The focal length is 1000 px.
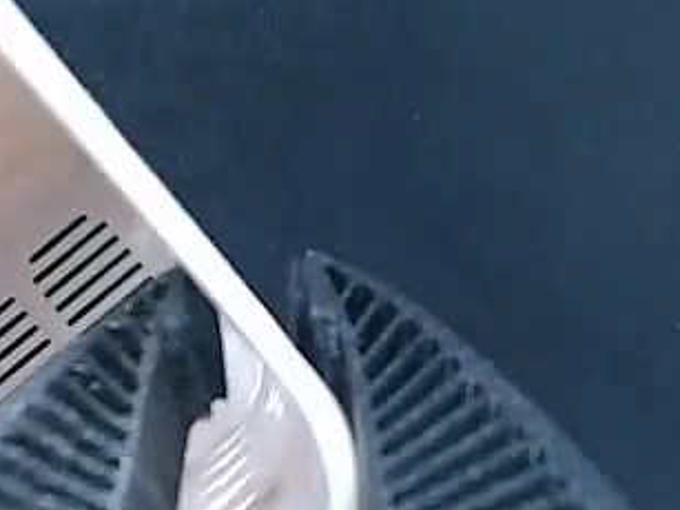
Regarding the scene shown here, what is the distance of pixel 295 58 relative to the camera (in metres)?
0.29

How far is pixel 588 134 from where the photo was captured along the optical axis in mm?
304

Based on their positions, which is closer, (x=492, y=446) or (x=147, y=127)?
(x=492, y=446)

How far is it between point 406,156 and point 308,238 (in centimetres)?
3.8

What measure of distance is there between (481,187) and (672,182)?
6.1cm

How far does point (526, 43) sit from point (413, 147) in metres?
0.05

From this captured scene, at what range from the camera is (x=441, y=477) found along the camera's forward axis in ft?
0.25

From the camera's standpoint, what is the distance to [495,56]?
0.30 meters

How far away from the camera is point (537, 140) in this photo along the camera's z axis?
0.30 metres

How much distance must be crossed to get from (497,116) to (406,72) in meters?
0.03

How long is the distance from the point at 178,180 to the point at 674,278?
14.9 centimetres

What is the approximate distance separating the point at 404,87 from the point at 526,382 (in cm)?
9.1

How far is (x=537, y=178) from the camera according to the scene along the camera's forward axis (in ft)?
0.98

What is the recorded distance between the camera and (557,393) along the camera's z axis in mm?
288

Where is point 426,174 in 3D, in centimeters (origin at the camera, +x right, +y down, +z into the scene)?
(2.5, -2.3, 29.1)

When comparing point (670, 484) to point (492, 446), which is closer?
point (492, 446)

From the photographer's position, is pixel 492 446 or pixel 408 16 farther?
pixel 408 16

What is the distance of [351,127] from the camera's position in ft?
0.94

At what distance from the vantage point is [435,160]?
0.957 feet

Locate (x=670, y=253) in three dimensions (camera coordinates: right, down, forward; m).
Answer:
(0.099, 0.000, 0.303)

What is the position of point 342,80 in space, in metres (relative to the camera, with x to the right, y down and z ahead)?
(0.001, -0.051, 0.290)
